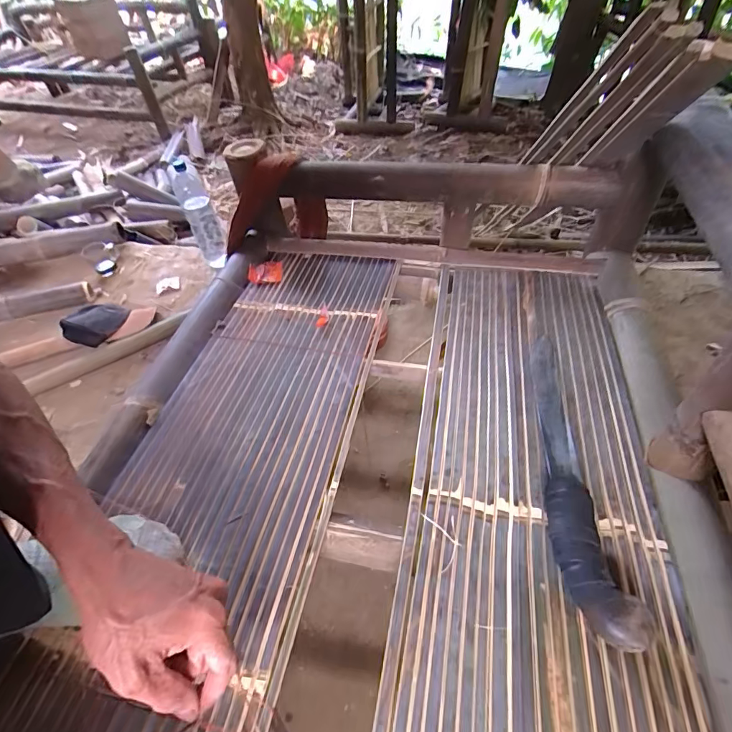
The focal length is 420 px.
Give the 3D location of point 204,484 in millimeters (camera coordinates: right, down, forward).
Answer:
(-181, 133, 475)

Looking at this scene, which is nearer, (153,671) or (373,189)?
(153,671)

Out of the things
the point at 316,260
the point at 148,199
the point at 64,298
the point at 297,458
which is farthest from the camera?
the point at 148,199

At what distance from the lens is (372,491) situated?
2.725ft

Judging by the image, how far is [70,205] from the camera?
5.898 ft

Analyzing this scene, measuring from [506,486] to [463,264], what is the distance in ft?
1.398

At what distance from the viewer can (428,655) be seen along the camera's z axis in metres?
0.348

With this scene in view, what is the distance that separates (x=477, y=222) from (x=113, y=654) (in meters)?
1.879

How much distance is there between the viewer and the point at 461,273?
71.7cm

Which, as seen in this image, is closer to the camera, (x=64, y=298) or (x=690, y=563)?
(x=690, y=563)

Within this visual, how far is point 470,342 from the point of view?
1.925 feet

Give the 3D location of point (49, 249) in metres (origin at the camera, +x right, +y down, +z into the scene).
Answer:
(-1.011, -0.373, 1.354)

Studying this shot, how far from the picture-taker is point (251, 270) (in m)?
0.741

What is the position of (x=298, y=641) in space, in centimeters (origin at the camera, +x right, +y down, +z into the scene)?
(-10.7, 43.8, 67.2)

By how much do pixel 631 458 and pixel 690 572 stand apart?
117 millimetres

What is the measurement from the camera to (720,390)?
35.7 cm

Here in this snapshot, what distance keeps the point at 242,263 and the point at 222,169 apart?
70.14 inches

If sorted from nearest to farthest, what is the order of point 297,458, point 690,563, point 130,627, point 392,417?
point 130,627, point 690,563, point 297,458, point 392,417

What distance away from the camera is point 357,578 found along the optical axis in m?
0.728

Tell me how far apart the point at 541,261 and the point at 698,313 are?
2.018 feet

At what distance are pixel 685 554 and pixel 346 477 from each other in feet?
1.895

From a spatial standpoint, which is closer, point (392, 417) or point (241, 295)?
point (241, 295)

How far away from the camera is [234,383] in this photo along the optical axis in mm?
581
